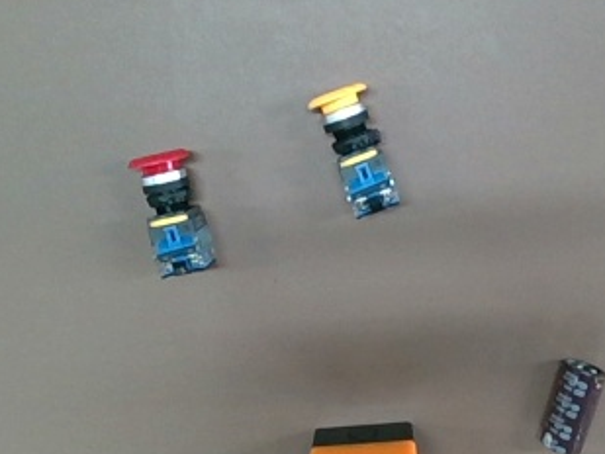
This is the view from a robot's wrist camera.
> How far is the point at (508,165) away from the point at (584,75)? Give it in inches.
About 3.0 inches apart.
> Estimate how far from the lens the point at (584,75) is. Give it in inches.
It's 18.9 inches away.
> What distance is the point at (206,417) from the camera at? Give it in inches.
The point at (206,417) sits about 21.4 inches away.
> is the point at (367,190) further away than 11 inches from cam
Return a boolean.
true
